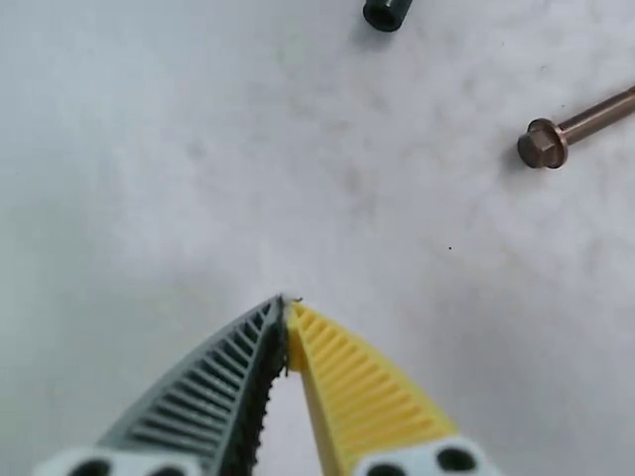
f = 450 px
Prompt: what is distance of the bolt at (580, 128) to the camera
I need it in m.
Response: 0.157

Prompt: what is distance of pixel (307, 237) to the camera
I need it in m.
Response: 0.177

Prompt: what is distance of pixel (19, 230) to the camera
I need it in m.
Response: 0.189

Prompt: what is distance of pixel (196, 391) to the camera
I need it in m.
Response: 0.092

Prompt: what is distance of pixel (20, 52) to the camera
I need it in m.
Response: 0.197

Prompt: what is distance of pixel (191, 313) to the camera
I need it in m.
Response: 0.178

